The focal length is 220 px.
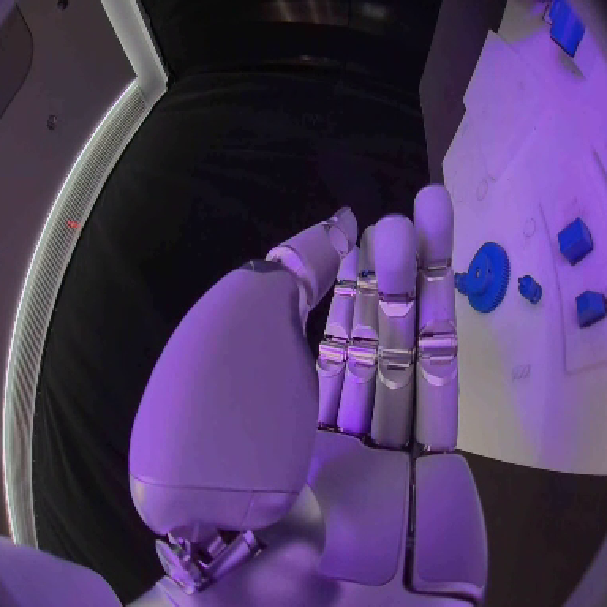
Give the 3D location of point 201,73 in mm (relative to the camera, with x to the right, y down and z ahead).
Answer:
(-845, -1566, 1310)

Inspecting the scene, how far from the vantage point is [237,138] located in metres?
0.925

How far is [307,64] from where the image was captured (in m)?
1.029

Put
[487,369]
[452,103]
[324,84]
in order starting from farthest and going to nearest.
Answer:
[324,84] → [452,103] → [487,369]

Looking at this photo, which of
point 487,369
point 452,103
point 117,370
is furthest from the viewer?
point 117,370

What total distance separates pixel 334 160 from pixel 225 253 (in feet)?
1.670

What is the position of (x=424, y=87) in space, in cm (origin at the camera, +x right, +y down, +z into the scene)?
(30.7, -43.3, 39.2)

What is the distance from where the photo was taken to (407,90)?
88.4cm

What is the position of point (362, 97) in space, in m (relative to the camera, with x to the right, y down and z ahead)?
(0.304, -0.830, 0.882)

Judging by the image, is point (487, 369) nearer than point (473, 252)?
Yes

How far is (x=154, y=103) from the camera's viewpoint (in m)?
1.477

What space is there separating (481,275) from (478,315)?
0.041m

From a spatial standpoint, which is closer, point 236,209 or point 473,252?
point 473,252

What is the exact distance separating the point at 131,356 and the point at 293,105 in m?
1.210

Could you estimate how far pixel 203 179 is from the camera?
887mm

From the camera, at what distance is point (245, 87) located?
107.5 cm

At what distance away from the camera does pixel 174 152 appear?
40.39 inches

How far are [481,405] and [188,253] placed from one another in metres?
0.918

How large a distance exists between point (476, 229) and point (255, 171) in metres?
0.832

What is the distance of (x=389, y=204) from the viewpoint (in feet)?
2.270

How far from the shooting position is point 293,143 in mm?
843

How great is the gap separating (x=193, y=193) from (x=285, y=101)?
608mm

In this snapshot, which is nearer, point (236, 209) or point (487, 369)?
point (487, 369)
